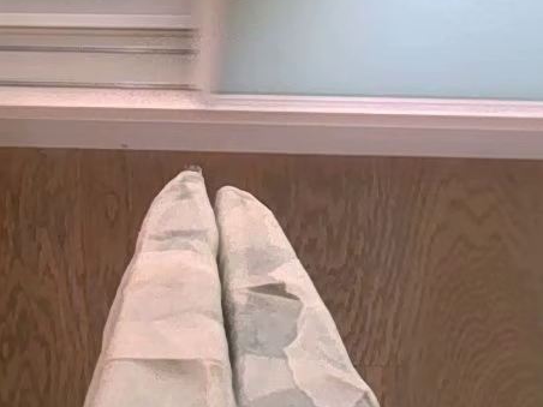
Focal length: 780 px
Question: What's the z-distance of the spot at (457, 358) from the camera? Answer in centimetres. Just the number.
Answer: 75.0

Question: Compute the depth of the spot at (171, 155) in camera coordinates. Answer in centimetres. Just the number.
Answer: 79.2

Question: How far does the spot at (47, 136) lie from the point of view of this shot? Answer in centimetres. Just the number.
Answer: 76.0

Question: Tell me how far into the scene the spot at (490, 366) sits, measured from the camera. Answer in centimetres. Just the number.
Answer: 75.3

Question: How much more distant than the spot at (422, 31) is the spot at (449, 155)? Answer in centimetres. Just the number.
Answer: 12.9

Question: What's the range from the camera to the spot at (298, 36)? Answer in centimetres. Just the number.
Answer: 69.2

